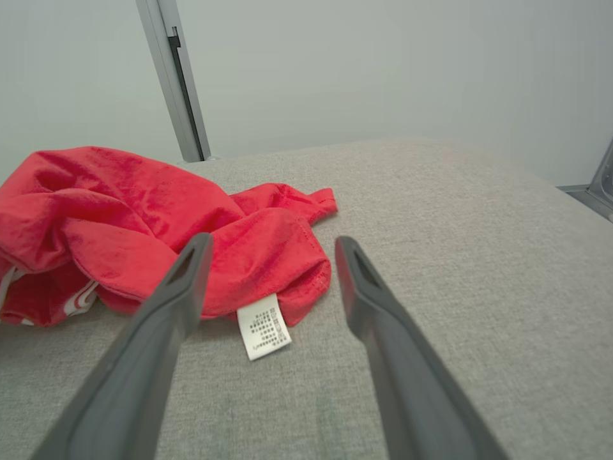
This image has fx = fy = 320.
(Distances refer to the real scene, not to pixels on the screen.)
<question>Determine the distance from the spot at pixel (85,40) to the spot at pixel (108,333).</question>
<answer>~60.1 cm</answer>
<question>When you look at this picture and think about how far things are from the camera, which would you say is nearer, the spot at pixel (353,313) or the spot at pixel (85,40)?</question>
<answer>the spot at pixel (353,313)</answer>
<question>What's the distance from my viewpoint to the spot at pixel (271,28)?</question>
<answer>~55.7 cm</answer>
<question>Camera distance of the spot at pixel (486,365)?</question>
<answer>~16.9 cm</answer>
